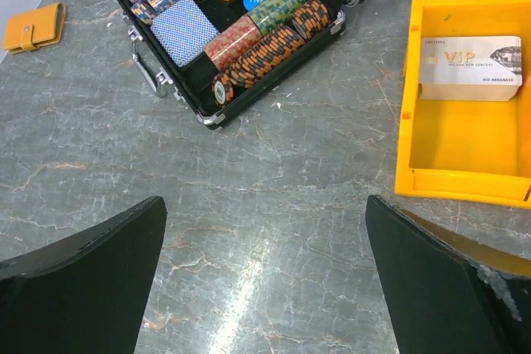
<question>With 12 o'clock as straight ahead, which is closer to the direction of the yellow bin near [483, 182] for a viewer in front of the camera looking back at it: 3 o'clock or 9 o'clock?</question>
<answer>9 o'clock</answer>
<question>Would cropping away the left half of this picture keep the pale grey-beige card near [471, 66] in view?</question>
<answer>yes</answer>
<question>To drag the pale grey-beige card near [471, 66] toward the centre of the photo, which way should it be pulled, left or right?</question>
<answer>left</answer>
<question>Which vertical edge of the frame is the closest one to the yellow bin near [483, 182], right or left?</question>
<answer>right</answer>
